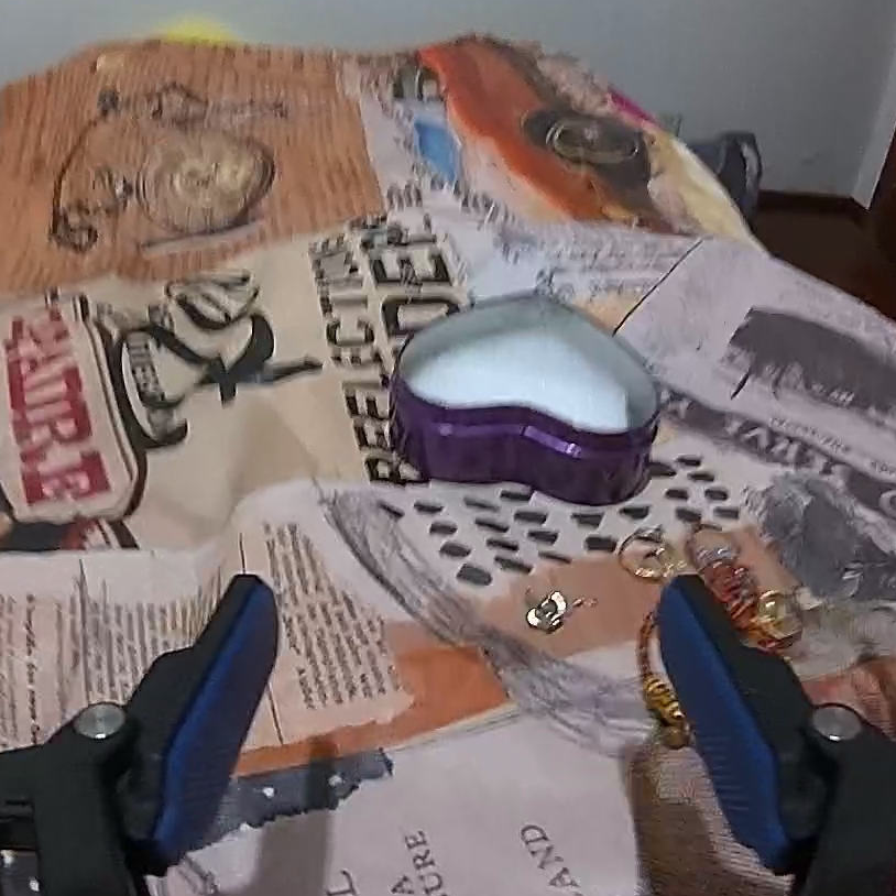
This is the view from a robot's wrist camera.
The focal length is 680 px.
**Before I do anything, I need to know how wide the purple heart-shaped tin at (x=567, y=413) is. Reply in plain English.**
The purple heart-shaped tin at (x=567, y=413) is approximately 10.0cm in width.

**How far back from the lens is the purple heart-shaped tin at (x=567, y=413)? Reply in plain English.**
Looking through the camera, the purple heart-shaped tin at (x=567, y=413) is about 25.0cm away.

